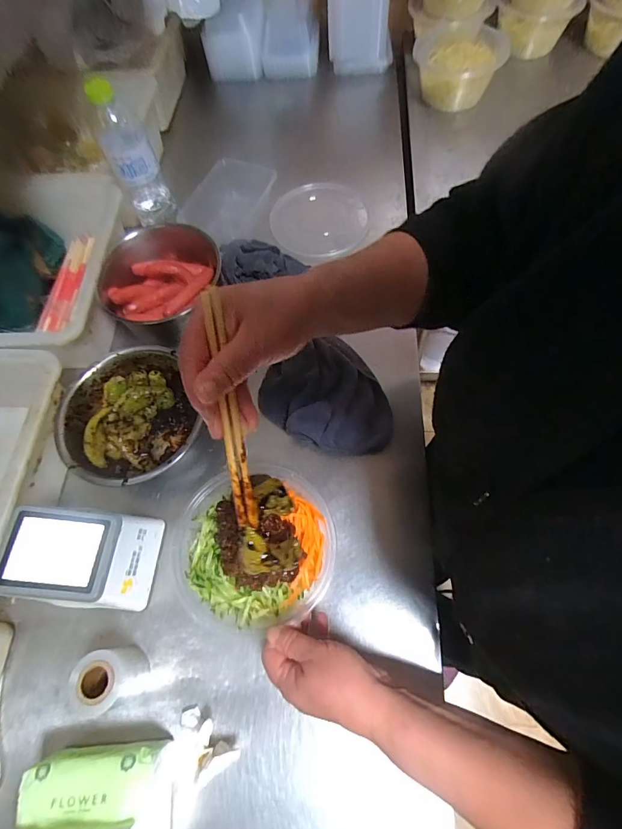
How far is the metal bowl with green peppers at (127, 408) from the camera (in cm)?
52.1
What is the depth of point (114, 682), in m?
0.376
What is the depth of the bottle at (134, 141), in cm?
56.9
